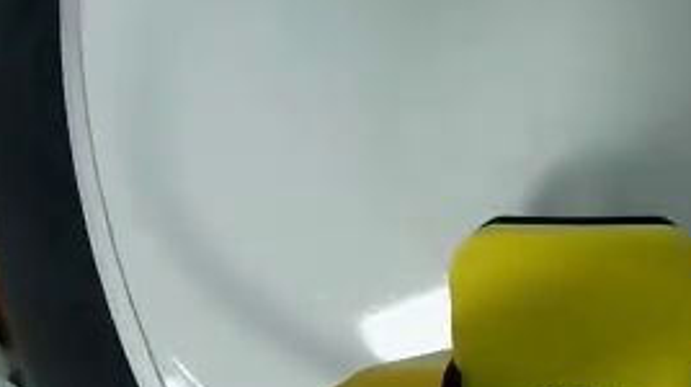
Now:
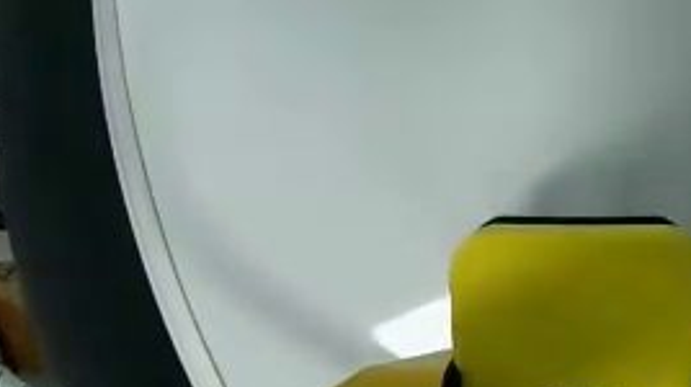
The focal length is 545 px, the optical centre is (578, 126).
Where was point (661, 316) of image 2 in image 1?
moved
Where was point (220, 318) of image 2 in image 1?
[167, 326]
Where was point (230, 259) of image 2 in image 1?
[177, 271]
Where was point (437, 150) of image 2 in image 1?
[372, 192]
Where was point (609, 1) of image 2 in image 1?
[564, 47]
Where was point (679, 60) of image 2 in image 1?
[633, 119]
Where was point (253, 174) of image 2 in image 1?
[200, 191]
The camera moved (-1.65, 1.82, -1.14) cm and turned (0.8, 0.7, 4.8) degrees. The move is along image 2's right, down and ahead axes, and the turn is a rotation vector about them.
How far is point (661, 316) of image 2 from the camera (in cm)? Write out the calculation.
Match in image 1: it moved, so can't triangulate
Depth by eye ≈ 9.2 cm
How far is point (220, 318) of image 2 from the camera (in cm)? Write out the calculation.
Match in image 1: (167, 326)
Lens distortion: too large to triangulate
Depth by eye ≈ 15.1 cm
